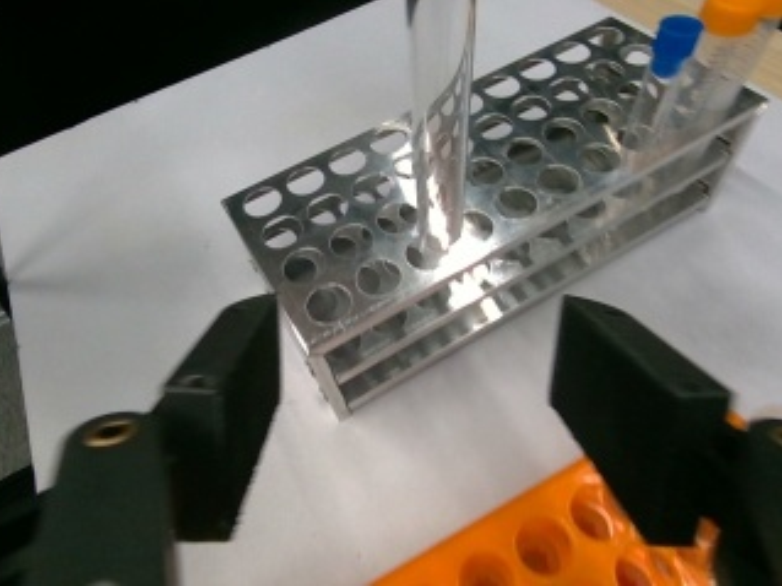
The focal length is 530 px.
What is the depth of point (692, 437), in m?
0.070
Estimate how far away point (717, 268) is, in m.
0.283
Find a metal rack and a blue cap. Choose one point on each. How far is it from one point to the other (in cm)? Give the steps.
Metal rack: pixel (388, 305), depth ≈ 21.3 cm
Blue cap: pixel (680, 28), depth ≈ 20.6 cm
Difference across the image ≈ 15.7 cm
Depth difference = 21.3 - 20.6 = 0.7 cm
Straight-line distance = √(difference across the image² + depth difference²) = √(15.7² + 0.7²) = 15.7 cm
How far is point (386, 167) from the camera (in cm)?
25.6
